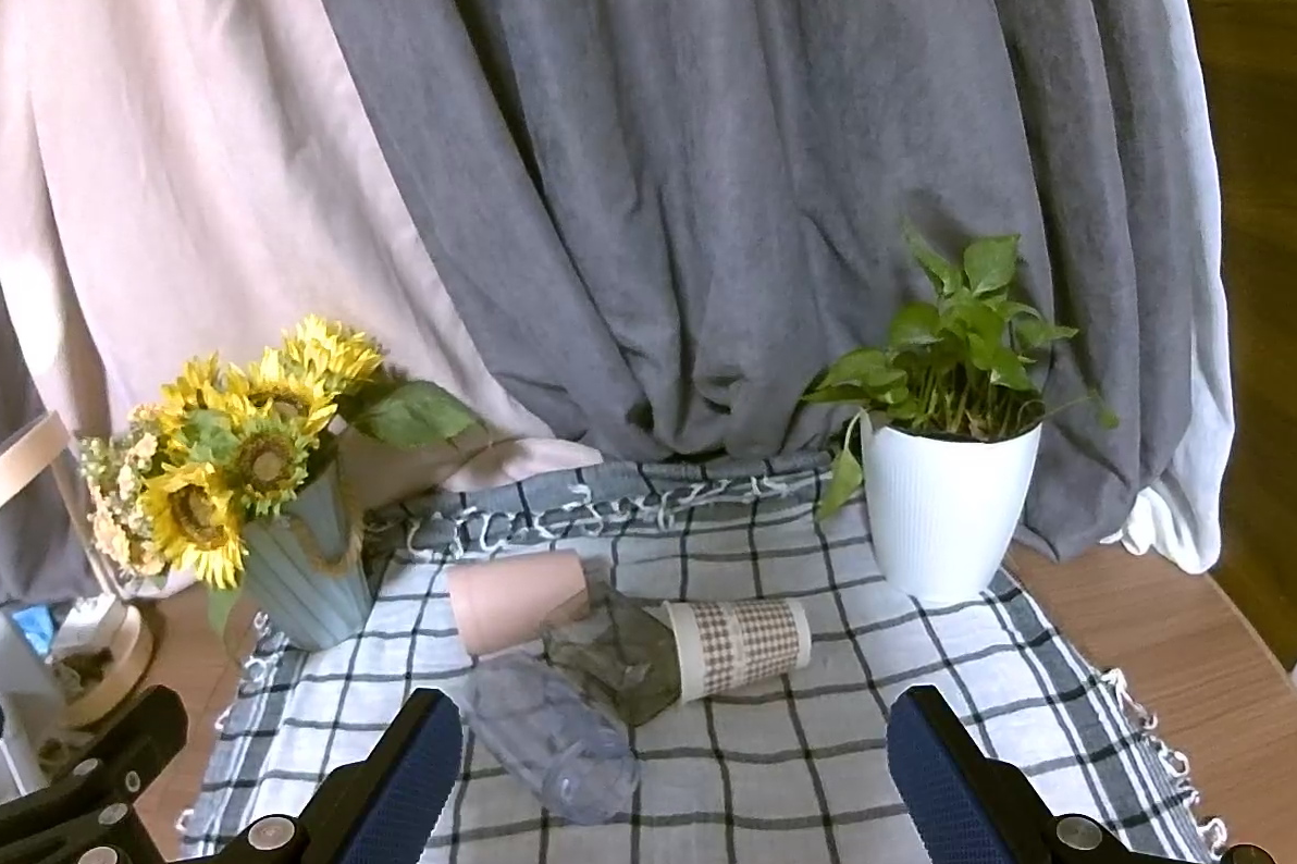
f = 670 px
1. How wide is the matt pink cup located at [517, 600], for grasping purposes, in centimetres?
6.9 cm
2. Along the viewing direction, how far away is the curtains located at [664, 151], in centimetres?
49.3 cm
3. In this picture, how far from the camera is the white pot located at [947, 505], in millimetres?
449 mm
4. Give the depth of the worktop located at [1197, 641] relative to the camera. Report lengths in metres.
0.418 m
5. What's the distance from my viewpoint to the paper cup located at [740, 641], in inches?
17.4 in
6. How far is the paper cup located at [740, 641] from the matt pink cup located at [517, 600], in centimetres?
18.0 cm
